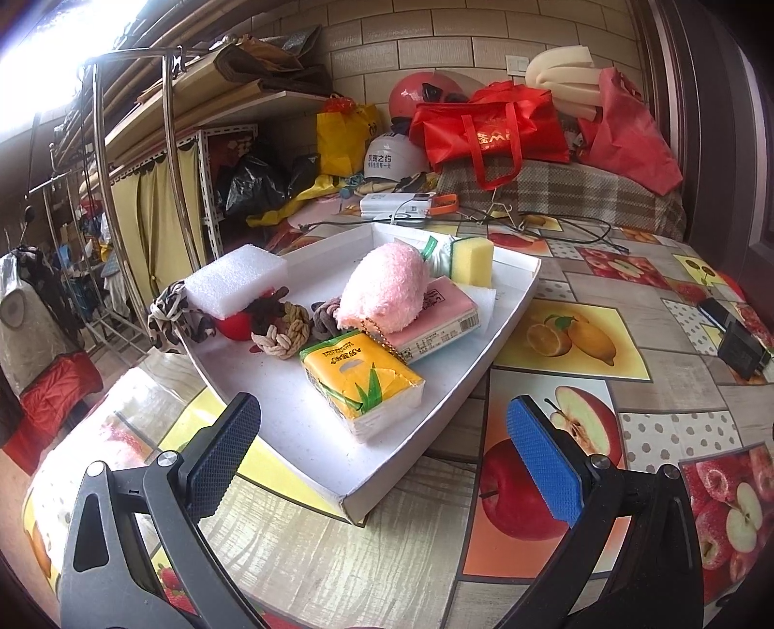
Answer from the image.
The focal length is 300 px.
**If the camera's axes are x right, y down, z forward, what are the coordinates of the yellow sponge relative to the camera, in centimeters?**
[8.4, -5.3, 27.0]

**Estimate the offset from the camera to the pink plush toy in centimeters, expressed along x right, y down, z forward.**
[0.1, -1.8, 18.3]

